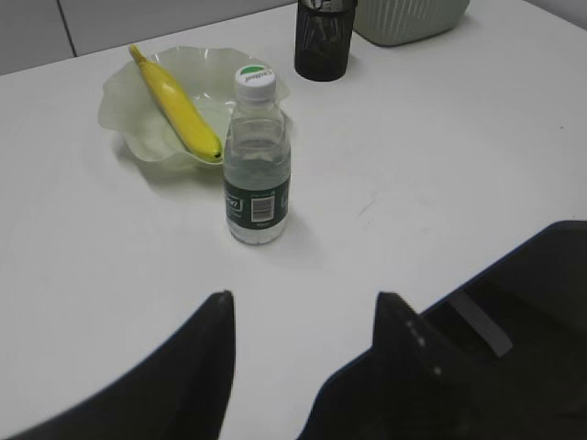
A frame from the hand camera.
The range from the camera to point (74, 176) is forty-nine centimetres.
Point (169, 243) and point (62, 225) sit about eleven centimetres from each other.
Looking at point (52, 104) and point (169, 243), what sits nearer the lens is point (169, 243).
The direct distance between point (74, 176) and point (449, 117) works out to forty-six centimetres.
